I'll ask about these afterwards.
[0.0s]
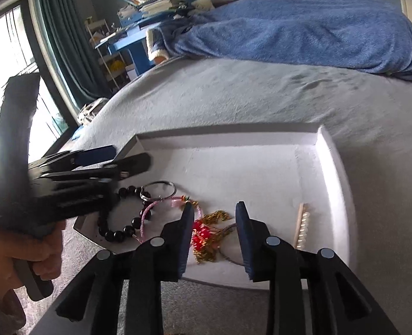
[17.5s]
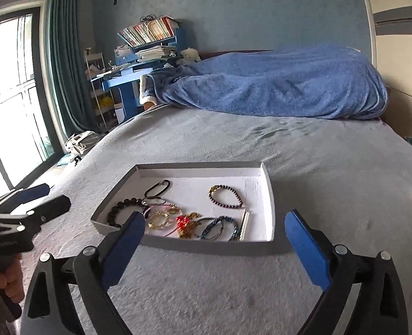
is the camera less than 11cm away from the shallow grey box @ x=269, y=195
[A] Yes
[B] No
B
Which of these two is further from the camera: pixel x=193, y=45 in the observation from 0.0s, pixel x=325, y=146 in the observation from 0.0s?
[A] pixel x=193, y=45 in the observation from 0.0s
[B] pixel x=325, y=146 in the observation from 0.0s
A
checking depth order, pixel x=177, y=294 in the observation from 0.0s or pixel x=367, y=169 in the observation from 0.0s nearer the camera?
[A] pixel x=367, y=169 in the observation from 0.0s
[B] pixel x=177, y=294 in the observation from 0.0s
B
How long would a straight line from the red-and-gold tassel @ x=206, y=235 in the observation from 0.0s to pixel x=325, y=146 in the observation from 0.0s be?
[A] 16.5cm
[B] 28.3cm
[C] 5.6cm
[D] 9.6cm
A
